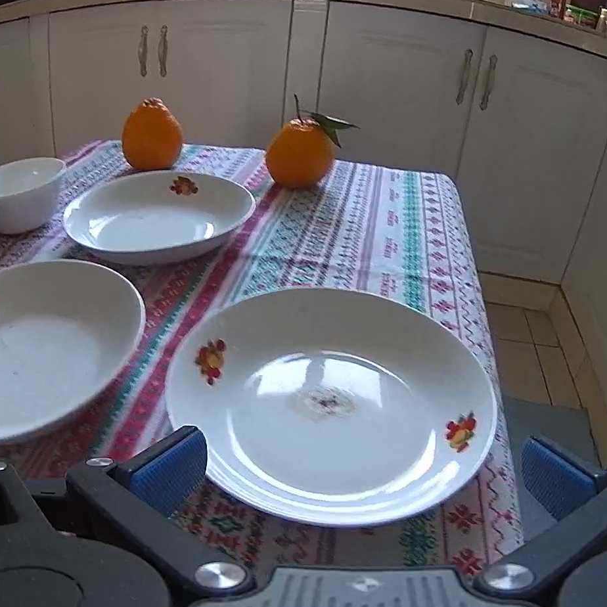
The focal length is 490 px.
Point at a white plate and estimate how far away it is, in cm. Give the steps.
Position in the image: (333, 405)
Edges: (166, 383), (494, 430)
Apparent size = sqrt((494 - 166)**2 + (430 - 383)**2) = 331 px
Physical size ~ 17.6 cm
Distance = focal length * physical size / apparent size = 490 * 17.6 / 331 = 26.1 cm
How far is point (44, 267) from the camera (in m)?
0.316
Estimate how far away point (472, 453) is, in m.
0.242
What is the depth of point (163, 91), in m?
1.133
